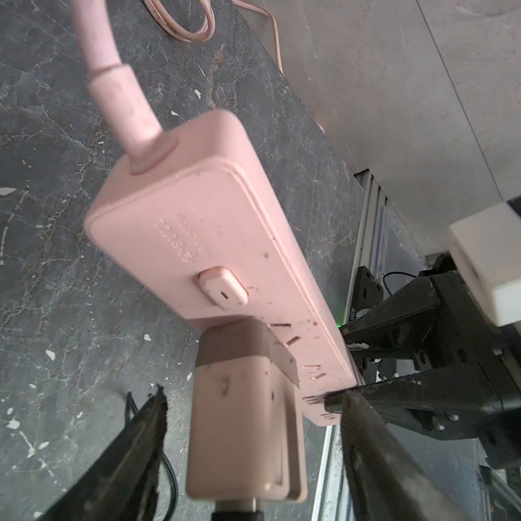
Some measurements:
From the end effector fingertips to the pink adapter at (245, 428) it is 0.8 inches.
